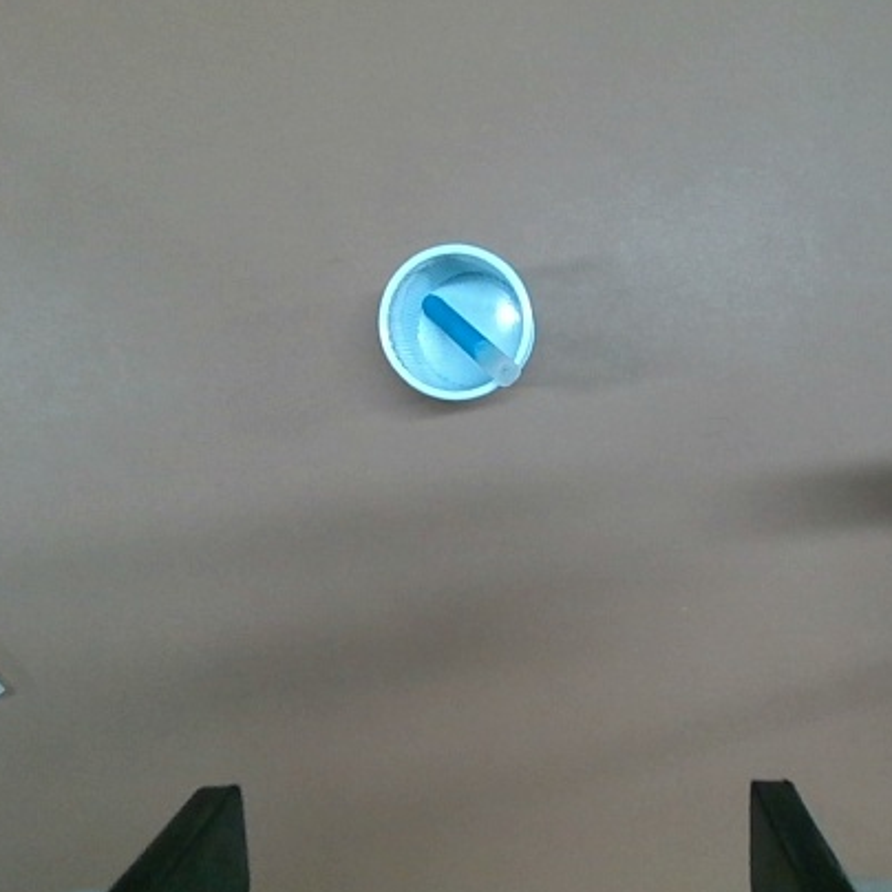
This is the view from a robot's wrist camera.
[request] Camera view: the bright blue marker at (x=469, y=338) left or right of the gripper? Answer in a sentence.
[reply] For alignment with the bright blue marker at (x=469, y=338), the direction of travel is left.
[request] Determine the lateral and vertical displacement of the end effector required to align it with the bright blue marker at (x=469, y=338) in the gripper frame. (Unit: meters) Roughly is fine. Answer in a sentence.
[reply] The alignment correction needed for the bright blue marker at (x=469, y=338) in the end effector's frame is 0.04 m to the left and 0.11 m up.
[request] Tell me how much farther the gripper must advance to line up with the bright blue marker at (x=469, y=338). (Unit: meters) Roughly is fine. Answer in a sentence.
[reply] The axial distance from the jaws to the bright blue marker at (x=469, y=338) is 0.41 m.
